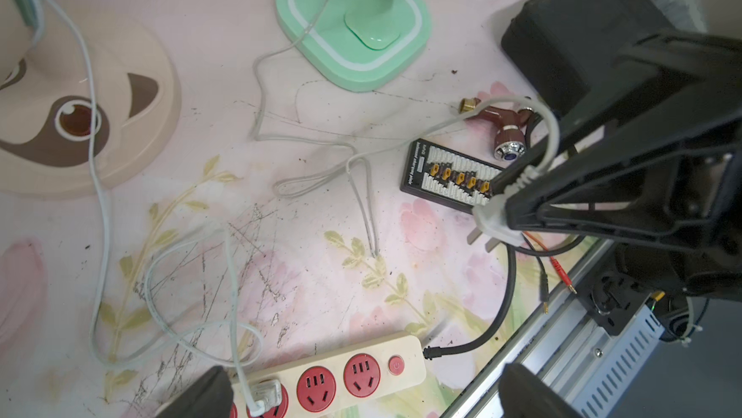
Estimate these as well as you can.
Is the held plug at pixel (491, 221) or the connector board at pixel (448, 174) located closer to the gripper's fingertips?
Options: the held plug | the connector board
the held plug
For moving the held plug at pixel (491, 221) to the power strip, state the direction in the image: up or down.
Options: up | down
down
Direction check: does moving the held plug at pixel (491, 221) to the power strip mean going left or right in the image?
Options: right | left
left
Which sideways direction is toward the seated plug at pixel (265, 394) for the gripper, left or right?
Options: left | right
left
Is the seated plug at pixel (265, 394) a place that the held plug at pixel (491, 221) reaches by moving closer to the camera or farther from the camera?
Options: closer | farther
farther
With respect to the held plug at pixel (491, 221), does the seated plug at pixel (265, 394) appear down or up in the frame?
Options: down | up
down
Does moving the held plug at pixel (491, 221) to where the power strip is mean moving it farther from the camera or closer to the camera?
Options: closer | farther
farther
